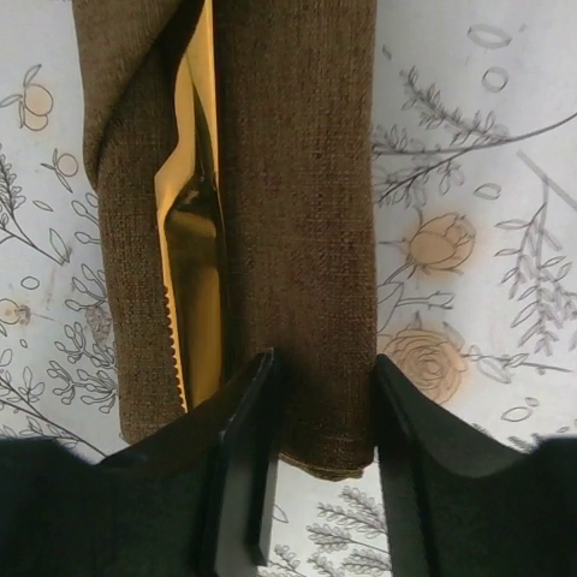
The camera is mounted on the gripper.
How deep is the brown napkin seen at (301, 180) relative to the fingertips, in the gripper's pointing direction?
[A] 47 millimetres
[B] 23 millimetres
B
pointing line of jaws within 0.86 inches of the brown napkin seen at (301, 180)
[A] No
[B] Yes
A
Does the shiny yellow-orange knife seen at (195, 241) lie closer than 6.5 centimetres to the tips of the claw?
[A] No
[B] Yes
B
